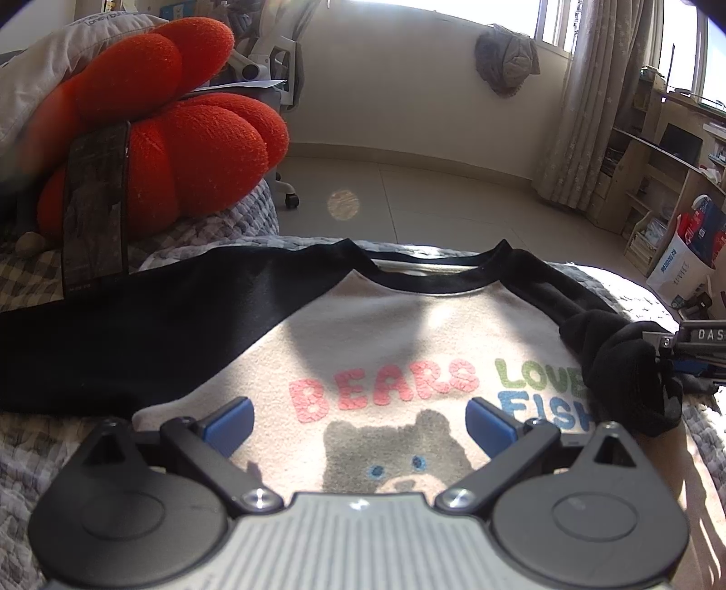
Quick one: depth of the red knitted cushion seen at (182, 136)? 26.5 centimeters
How far would I have to move to get from the red knitted cushion seen at (182, 136) to the dark flat panel seen at (95, 204) in a straight line? 10.8 centimeters
Is point (428, 218) more in the foreground than the dark flat panel seen at (95, 204)? Yes or no? no
Say the depth of the cream shirt seen at (386, 336). 21.6 centimeters
Is point (373, 199) further away from the camera than the bunched sleeve seen at (626, 363)? Yes or no? yes
If I'm looking through this camera, how far away is point (507, 100)? 162.3 centimeters
Compute the depth of point (189, 352) in camera coordinates. 18.1 centimeters
How far is it from the cream shirt seen at (386, 336) over to the bunched sleeve seen at (626, 363)? 15.7 centimeters
